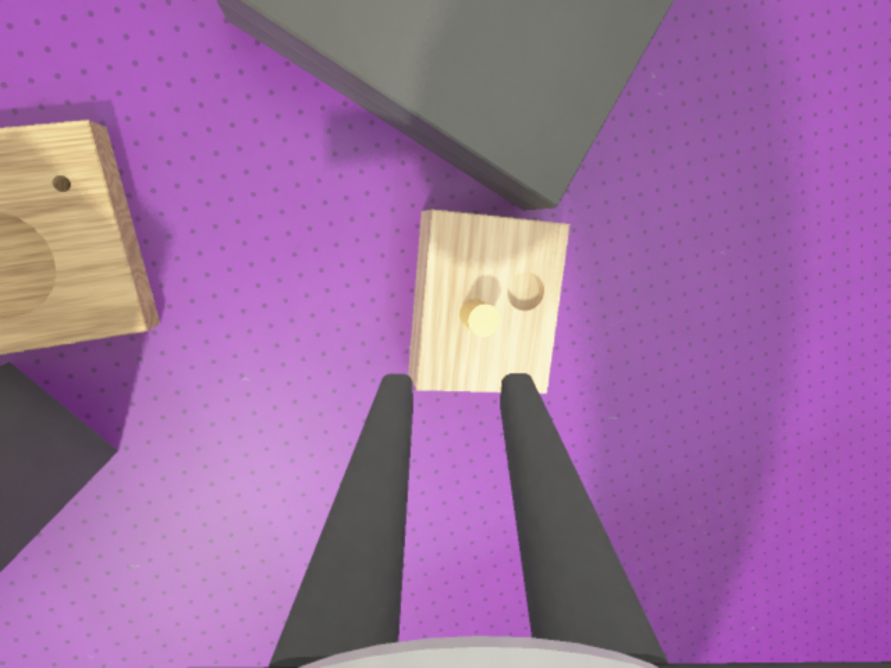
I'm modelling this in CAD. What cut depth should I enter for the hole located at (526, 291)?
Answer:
6mm
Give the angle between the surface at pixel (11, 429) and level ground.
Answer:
90 degrees
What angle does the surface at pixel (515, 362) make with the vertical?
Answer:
90 degrees
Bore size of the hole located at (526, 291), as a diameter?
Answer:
15mm
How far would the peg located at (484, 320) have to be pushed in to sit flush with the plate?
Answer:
14mm
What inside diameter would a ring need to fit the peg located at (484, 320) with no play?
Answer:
12mm
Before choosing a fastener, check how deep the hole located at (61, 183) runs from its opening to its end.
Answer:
11mm
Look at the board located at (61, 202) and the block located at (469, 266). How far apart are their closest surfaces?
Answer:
98mm
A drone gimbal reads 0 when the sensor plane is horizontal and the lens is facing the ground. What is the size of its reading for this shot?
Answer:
17 degrees
